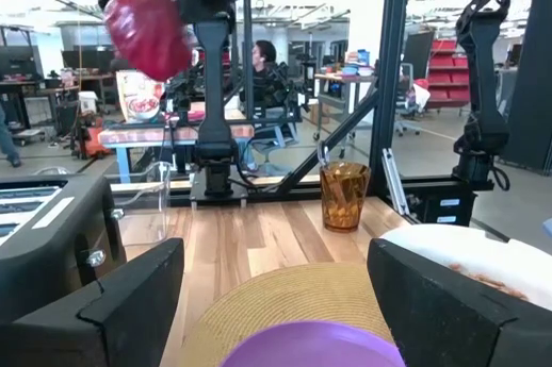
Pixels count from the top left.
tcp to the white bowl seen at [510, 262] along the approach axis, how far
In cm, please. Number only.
24.4
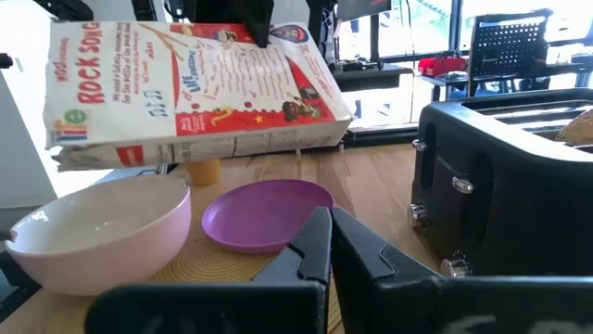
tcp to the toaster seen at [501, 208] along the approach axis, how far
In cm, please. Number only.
10.3
